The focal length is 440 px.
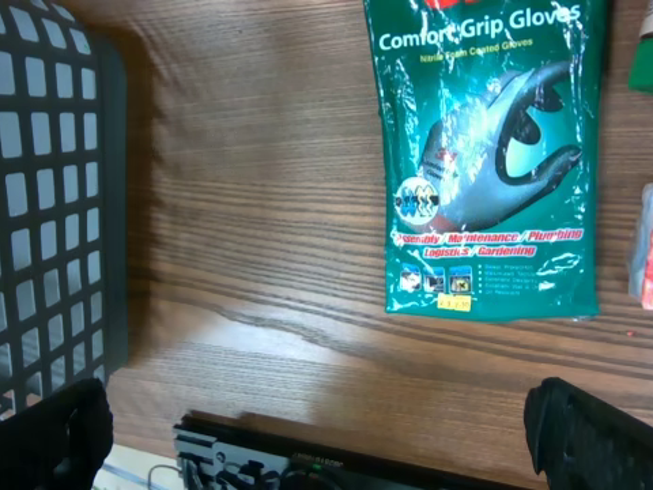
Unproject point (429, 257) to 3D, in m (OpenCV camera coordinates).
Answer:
(0.070, 0.009, 0.301)

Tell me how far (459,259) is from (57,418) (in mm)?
256

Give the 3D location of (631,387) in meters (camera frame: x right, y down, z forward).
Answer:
(0.209, 0.097, 0.300)

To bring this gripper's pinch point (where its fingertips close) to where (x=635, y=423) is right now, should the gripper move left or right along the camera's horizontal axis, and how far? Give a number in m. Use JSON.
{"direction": "right", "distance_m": 0.051}

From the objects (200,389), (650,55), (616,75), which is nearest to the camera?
(650,55)

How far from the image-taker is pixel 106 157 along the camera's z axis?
1.160ft

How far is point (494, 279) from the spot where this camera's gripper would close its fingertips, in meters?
0.23

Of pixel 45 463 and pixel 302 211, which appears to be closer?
pixel 45 463

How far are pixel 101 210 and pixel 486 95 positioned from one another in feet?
0.97

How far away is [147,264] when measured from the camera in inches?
15.94

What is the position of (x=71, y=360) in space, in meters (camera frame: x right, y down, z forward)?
(-0.203, 0.091, 0.347)

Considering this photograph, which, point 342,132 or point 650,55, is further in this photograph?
point 342,132

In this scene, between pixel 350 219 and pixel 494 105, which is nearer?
pixel 494 105

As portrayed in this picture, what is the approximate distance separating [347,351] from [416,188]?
149mm

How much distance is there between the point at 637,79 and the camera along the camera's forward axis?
0.747 feet

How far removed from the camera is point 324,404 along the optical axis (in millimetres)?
384

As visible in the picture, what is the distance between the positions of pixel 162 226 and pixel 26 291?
0.398 feet

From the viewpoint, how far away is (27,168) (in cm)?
27.6

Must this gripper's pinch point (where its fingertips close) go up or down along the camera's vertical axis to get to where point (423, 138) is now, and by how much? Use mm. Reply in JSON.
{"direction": "up", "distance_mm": 103}

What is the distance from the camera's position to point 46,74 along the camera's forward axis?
278 millimetres

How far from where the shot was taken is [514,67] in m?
0.26

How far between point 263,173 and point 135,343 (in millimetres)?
226

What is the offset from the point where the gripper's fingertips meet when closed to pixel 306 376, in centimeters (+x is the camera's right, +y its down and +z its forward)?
(-1.6, 8.0, 28.7)

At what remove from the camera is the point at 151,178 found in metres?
0.38

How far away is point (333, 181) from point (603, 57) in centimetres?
18.5

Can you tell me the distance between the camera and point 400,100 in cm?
28.4

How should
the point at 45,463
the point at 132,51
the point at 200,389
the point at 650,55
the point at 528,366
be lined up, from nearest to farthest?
the point at 45,463 → the point at 650,55 → the point at 528,366 → the point at 132,51 → the point at 200,389
